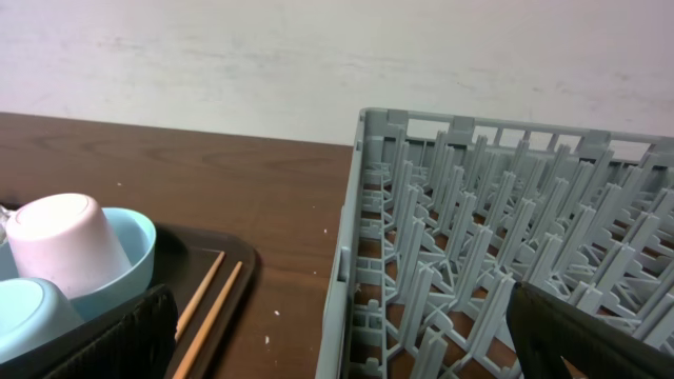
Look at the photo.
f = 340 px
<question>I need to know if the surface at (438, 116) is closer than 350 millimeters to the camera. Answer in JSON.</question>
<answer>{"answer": false}</answer>
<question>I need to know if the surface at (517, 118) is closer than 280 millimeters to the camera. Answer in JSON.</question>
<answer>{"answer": false}</answer>
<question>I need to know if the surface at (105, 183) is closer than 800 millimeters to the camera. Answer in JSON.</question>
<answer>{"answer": true}</answer>
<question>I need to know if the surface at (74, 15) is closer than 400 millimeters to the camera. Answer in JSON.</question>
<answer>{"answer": false}</answer>
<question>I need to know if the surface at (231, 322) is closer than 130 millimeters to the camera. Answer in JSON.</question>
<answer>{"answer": false}</answer>
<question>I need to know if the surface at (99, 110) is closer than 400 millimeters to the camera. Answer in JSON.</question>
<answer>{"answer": false}</answer>
